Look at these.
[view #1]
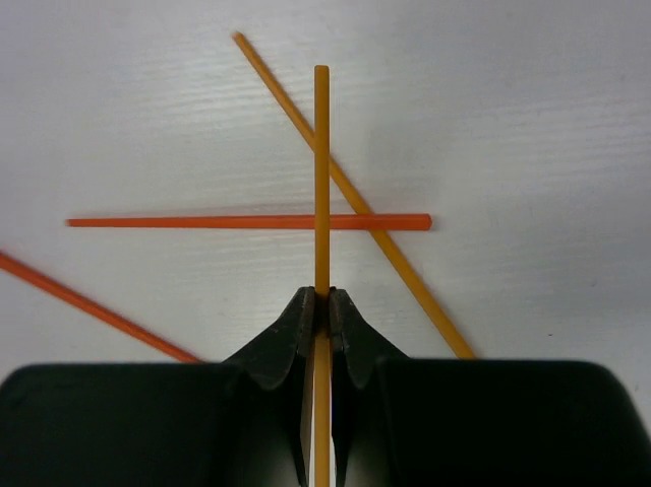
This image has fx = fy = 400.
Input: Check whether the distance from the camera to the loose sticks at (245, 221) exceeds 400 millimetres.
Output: no
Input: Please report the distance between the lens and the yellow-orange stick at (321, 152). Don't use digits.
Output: one hundred thirty-seven millimetres
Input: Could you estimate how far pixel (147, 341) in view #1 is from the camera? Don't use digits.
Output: two hundred sixteen millimetres
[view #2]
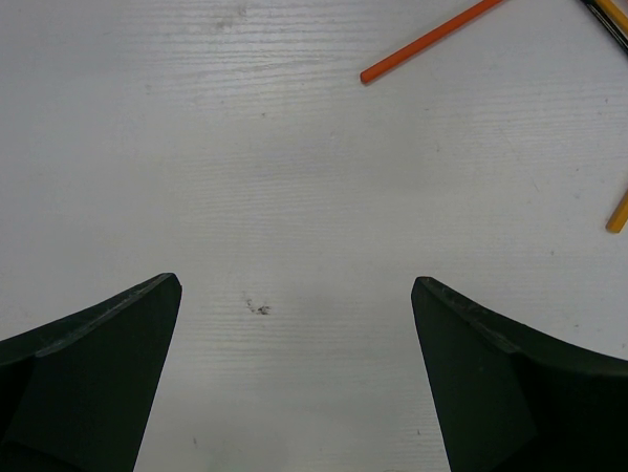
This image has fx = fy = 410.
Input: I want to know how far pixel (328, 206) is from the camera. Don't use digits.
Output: two hundred sixty-seven millimetres
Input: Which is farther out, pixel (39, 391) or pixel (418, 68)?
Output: pixel (418, 68)
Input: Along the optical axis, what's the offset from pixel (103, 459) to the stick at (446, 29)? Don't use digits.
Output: one hundred forty-eight millimetres
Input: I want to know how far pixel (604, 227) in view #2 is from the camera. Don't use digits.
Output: two hundred sixty-three millimetres
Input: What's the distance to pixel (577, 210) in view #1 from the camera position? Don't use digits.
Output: one hundred sixty-one millimetres
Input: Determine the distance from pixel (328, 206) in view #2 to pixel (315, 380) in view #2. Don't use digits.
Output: one hundred twenty-three millimetres
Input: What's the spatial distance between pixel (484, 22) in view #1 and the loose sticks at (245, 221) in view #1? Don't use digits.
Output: one hundred thirty millimetres
